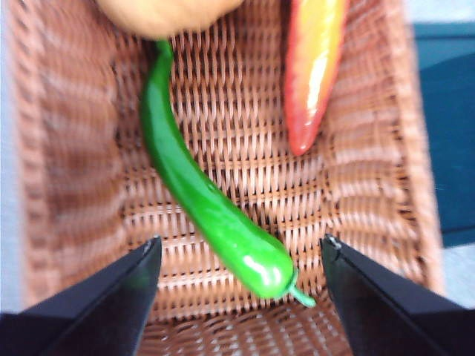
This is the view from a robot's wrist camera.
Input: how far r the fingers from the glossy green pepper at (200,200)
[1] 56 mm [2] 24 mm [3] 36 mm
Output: [1]
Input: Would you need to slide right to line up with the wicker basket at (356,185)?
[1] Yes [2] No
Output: [1]
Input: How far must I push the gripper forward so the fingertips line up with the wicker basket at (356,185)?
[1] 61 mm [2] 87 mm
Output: [2]
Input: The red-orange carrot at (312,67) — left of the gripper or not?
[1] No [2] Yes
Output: [1]
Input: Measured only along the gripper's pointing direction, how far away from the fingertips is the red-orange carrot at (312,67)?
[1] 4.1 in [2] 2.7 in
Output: [1]
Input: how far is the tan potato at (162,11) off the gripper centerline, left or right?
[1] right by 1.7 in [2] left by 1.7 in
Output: [2]
